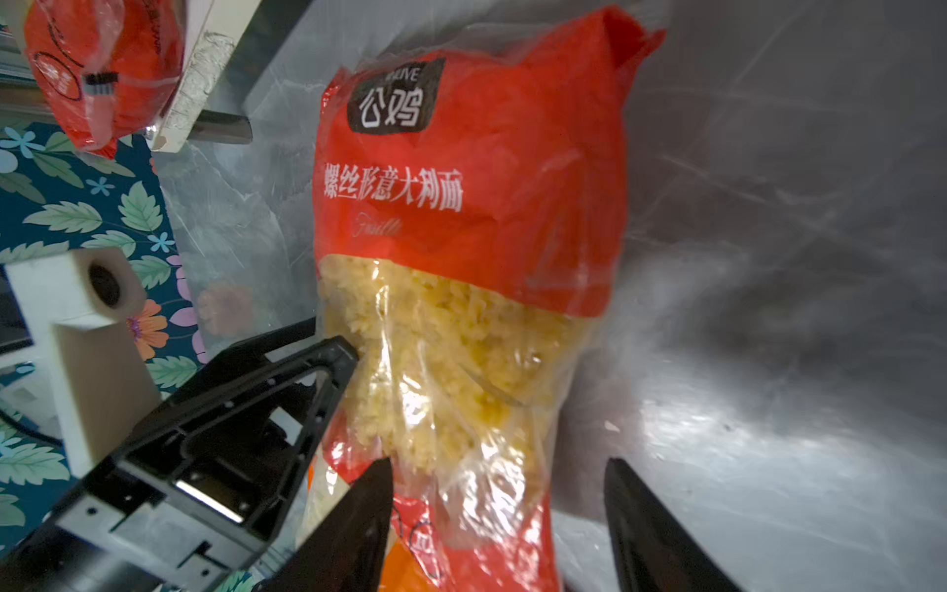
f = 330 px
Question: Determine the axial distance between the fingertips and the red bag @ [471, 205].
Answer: 1.7 in

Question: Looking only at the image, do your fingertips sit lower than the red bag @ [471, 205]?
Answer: yes

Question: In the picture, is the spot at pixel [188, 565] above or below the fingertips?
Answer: below

